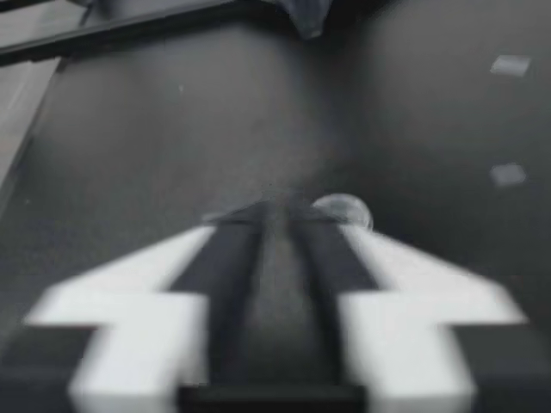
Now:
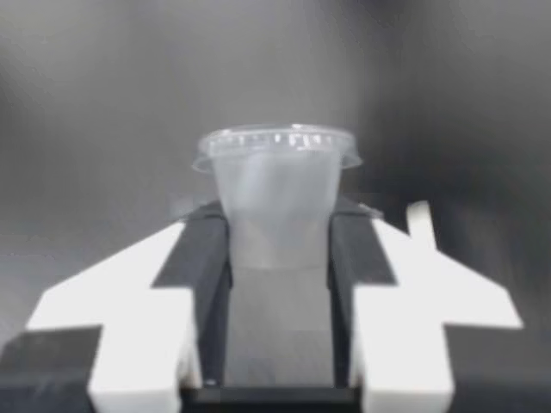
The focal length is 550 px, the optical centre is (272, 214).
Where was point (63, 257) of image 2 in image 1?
[130, 253]
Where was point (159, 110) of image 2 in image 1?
[187, 163]
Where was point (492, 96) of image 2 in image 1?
[396, 150]
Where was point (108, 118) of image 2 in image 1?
[152, 169]
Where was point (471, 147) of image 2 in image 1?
[383, 179]
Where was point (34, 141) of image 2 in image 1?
[99, 185]
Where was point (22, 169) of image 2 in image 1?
[94, 203]
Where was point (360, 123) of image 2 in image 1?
[318, 167]
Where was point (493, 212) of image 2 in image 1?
[395, 214]
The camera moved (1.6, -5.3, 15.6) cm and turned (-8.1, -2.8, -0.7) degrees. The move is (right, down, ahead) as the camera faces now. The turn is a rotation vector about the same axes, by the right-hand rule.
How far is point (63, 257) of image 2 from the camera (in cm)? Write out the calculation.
In image 1: (130, 253)
Lens distortion: small
Without the rotation = (130, 253) rotated by (8.1, 2.8, 0.7) degrees = (158, 174)
Parallax in x = 158 − 63 = 95 px
Pixels from centre = 158 − 272 = -114 px
Depth = (focal length × move right − pixels from centre × move ahead) ÷ parallax = (550 × 1.6 − (-114) × 15.6) ÷ 95 = (880 − (-1778.4)) ÷ 95 = 2658.4 ÷ 95 = 28.0 cm
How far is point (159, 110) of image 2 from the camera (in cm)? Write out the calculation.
In image 1: (187, 163)
Lens distortion: small
Without the rotation = (187, 163) rotated by (8.1, 2.8, 0.7) degrees = (214, 83)
Parallax in x = 214 − 159 = 55 px
Pixels from centre = 214 − 272 = -58 px
Depth = (focal length × move right − pixels from centre × move ahead) ÷ parallax = (550 × 1.6 − (-58) × 15.6) ÷ 55 = (880 − (-904.8)) ÷ 55 = 1784.8 ÷ 55 = 32.5 cm
